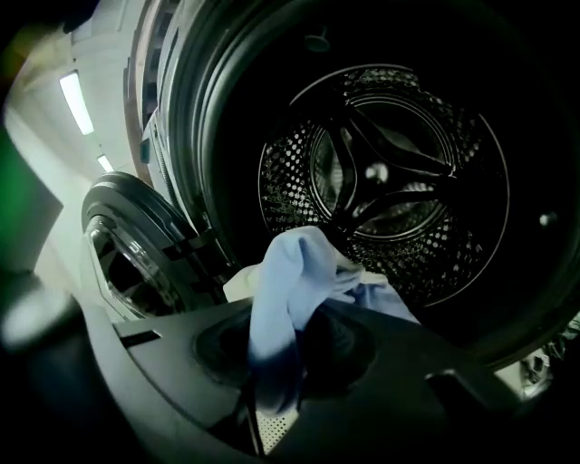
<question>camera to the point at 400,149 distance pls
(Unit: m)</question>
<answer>0.296 m</answer>
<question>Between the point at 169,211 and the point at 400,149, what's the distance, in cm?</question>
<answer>55.7 cm</answer>
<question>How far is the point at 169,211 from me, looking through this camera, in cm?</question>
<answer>17.3 cm</answer>
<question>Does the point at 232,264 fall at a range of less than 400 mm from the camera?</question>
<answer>yes</answer>
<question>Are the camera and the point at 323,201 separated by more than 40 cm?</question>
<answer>yes</answer>
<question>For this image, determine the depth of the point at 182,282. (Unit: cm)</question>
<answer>20.1 cm</answer>
